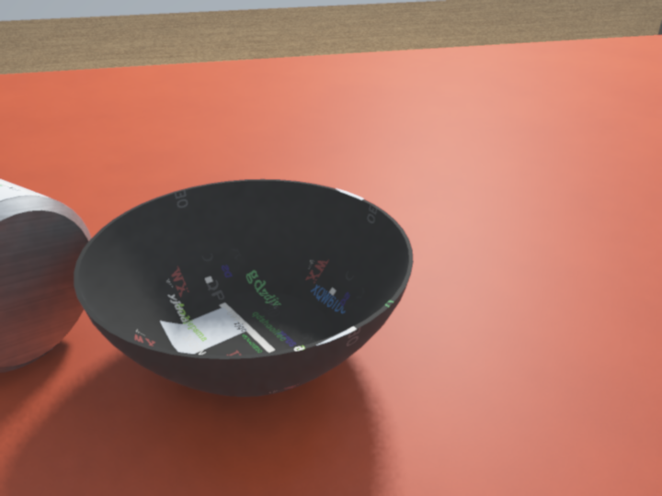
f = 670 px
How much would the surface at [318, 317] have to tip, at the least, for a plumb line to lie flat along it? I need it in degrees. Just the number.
90
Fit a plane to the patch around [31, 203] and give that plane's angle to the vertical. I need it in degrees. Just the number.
41
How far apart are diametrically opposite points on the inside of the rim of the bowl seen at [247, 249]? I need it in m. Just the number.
0.12
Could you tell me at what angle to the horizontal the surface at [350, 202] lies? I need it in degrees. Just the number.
78
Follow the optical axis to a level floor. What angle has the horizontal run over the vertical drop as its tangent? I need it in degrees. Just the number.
59
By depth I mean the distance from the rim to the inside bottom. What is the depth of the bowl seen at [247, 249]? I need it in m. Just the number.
0.04
